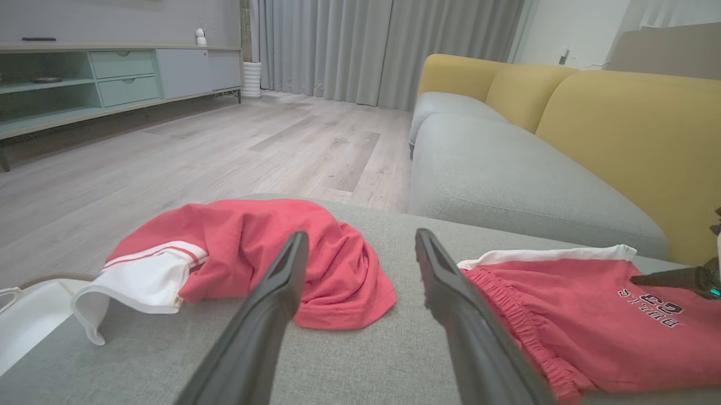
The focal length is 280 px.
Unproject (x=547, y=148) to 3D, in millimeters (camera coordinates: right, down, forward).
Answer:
(728, -258, 1053)

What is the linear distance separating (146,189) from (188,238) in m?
1.152

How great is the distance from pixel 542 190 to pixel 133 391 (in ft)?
2.573

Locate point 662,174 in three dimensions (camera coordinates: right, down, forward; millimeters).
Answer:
(795, -107, 685)

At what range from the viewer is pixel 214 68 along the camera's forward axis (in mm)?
2280

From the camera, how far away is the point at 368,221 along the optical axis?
42.1cm

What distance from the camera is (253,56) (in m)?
3.320

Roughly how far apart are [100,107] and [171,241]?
1.842 meters

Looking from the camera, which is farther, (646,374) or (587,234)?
(587,234)

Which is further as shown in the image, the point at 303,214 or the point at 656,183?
the point at 656,183

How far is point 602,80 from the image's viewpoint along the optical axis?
1046mm

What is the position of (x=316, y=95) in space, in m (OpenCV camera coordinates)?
(-0.591, -1.608, 3.680)

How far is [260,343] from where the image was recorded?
6.4cm

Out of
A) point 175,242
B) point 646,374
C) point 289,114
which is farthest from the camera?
point 289,114

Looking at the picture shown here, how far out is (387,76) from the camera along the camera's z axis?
344.4 centimetres

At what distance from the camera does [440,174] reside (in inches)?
29.25

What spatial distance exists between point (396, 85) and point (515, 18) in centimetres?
145.6

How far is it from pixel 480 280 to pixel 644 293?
21.5 cm

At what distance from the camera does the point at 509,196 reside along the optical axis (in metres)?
0.631

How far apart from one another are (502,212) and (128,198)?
132.4cm

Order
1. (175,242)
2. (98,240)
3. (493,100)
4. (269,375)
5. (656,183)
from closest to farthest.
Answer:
1. (269,375)
2. (175,242)
3. (656,183)
4. (98,240)
5. (493,100)

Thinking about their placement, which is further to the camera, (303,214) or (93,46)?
(93,46)

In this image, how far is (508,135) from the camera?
1.136 metres
